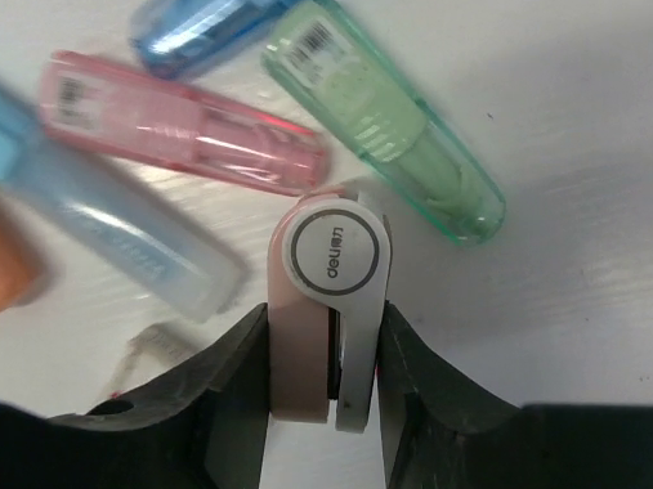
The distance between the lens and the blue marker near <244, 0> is 137 mm.
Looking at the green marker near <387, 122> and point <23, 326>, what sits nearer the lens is the green marker near <387, 122>.
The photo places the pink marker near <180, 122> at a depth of 146 mm.
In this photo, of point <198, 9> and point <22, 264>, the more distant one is point <22, 264>.
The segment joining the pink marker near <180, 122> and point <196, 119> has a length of 5 mm.
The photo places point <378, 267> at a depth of 116 mm.
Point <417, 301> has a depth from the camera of 161 mm.
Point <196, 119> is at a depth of 145 mm.
